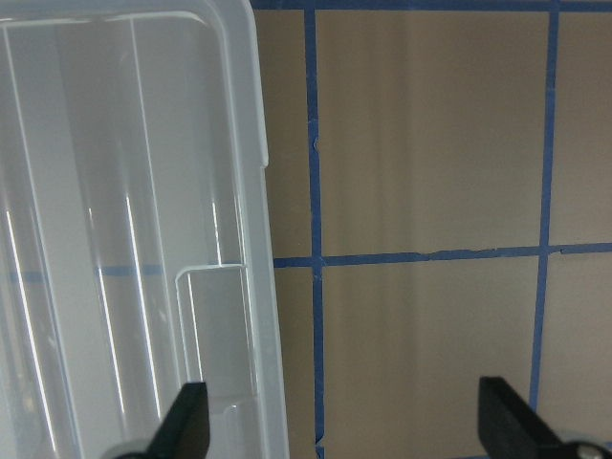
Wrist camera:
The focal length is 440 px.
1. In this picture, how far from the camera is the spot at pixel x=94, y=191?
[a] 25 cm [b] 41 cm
[b] 41 cm
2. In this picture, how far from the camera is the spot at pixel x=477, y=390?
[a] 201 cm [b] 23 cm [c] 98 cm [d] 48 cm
[d] 48 cm
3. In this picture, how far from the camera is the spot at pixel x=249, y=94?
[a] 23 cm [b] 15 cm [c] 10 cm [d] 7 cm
[a] 23 cm
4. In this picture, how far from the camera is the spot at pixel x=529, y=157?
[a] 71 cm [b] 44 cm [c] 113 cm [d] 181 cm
[b] 44 cm
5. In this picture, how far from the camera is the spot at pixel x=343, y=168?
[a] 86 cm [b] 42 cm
[b] 42 cm
